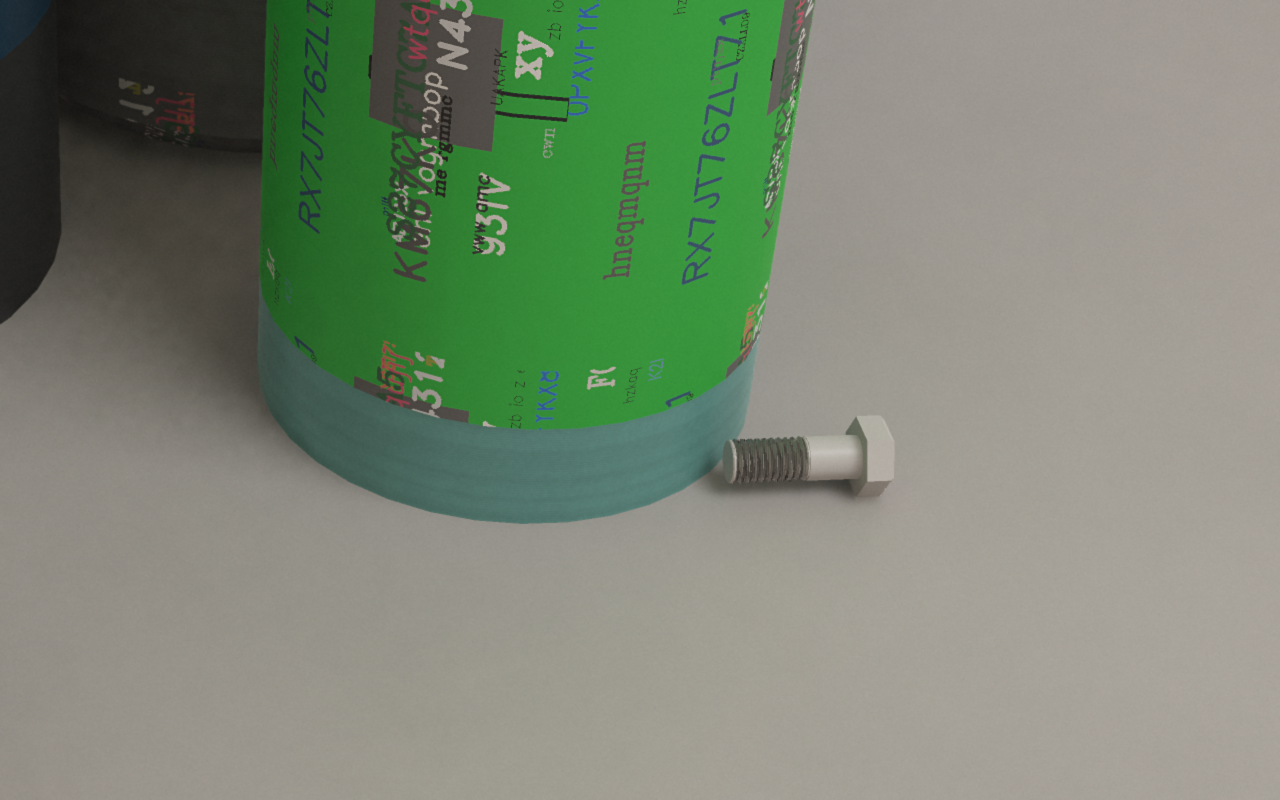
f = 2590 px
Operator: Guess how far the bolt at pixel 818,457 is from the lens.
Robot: approx. 339 mm
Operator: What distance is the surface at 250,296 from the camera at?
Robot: approx. 367 mm
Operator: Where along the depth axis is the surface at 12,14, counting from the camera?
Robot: approx. 333 mm
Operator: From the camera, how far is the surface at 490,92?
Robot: approx. 295 mm
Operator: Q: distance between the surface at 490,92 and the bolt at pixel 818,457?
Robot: approx. 73 mm
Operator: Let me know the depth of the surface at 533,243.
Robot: approx. 307 mm
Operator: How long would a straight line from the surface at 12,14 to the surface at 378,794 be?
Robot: approx. 115 mm
